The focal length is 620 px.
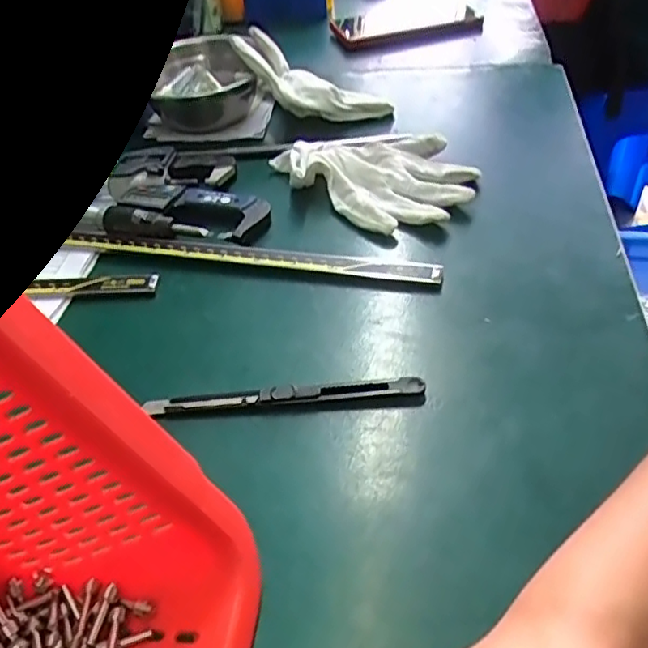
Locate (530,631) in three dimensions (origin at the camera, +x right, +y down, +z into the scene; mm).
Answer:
(55, 82, 167)

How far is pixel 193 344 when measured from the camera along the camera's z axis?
36.8cm

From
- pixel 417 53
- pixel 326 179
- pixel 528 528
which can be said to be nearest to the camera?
pixel 528 528

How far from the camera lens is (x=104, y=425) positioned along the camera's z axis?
20.5 centimetres

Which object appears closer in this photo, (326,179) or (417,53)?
(326,179)

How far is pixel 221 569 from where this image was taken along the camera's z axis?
0.250 m

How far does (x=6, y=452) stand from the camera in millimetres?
210

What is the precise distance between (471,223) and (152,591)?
12.22 inches

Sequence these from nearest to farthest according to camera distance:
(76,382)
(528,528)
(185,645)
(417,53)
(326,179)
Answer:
(76,382)
(185,645)
(528,528)
(326,179)
(417,53)

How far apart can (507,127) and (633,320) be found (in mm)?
252

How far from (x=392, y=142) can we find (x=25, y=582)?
37.2 cm

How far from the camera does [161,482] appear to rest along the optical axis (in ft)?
0.733

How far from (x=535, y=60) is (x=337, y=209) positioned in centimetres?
28.3

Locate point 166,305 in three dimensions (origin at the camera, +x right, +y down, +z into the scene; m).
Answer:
(-0.099, -0.011, 0.393)

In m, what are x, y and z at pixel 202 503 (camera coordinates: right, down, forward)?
(-0.046, 0.068, 0.238)

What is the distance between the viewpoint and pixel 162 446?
0.227m

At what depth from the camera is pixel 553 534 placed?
0.264 meters

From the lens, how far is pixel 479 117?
21.96 inches

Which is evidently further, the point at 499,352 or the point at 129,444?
the point at 499,352

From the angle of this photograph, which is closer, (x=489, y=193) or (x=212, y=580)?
(x=212, y=580)

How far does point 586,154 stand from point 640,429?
0.244 metres

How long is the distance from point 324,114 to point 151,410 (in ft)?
0.982

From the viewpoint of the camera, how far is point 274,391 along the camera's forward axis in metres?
0.330
